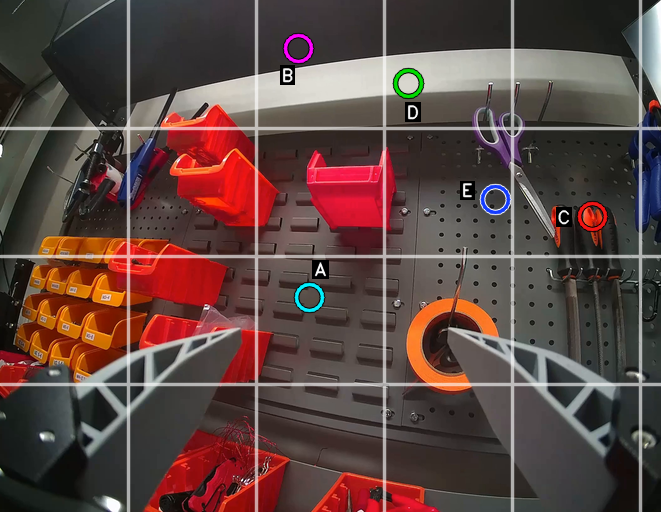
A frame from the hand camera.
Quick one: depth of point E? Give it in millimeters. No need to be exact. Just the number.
452
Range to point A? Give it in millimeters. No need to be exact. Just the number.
493
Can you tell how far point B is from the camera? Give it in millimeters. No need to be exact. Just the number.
621
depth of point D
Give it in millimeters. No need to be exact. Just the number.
723
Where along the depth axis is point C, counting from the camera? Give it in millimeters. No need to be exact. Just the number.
373
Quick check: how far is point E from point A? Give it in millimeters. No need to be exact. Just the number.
334
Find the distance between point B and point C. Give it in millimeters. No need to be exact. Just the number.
642
